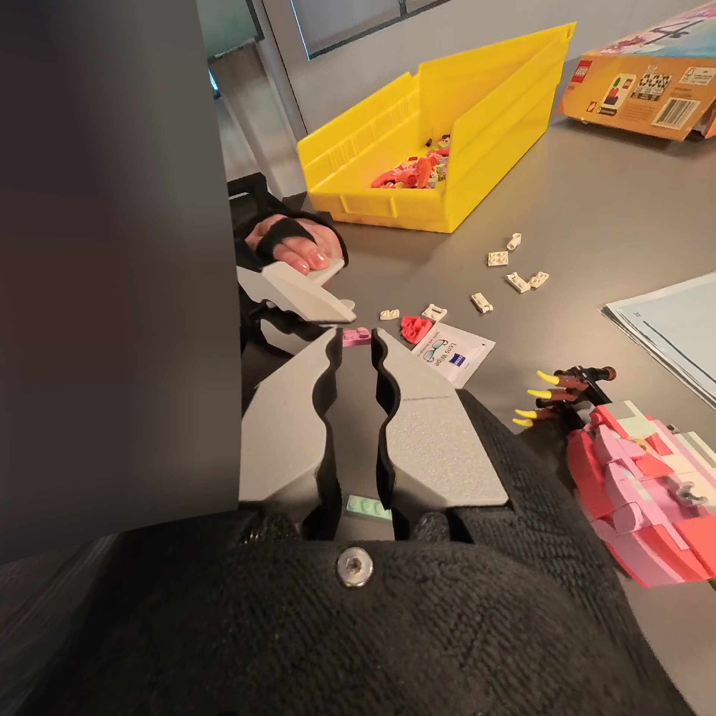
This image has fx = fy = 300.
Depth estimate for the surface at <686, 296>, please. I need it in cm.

19.8 centimetres

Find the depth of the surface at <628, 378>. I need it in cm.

17.7 centimetres

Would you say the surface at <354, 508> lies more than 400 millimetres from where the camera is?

No

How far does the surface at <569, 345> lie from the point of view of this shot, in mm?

202 millimetres

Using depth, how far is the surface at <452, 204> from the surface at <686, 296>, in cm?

19.2 centimetres

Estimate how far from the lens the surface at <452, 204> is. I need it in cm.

29.6 centimetres

